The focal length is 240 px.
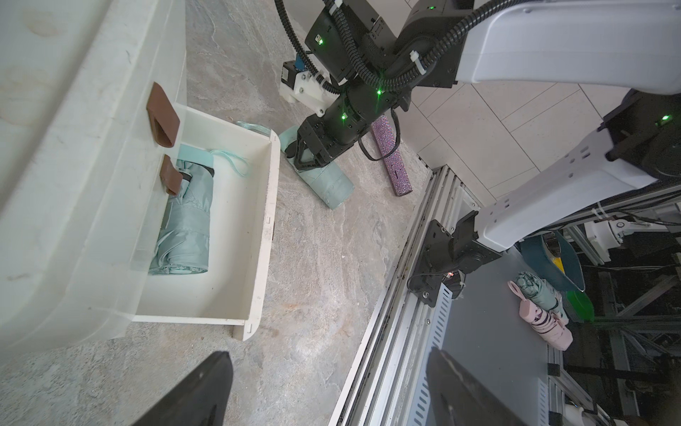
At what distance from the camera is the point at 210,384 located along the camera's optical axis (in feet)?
0.25

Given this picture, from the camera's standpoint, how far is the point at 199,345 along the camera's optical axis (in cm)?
29.8

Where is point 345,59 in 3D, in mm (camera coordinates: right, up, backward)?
(17, 180, -279)

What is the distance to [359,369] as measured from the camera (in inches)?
15.71

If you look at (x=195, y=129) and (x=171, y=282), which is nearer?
(x=171, y=282)

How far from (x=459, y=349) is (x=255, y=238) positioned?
0.49 meters

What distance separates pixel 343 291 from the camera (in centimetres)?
42.4

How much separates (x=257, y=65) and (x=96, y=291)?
0.48 m

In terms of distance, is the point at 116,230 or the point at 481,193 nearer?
the point at 116,230

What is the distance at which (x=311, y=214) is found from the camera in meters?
0.43

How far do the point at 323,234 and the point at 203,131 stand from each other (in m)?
0.24

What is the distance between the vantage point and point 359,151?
553 mm

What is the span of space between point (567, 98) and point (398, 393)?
26.04 inches

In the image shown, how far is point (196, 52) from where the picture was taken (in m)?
0.41

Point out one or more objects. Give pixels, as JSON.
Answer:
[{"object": "glittery purple umbrella", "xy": [392, 157]}]

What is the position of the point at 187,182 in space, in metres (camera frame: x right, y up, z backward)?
(-0.178, 0.048, -0.297)

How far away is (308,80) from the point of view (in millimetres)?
321

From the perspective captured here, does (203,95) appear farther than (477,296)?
No
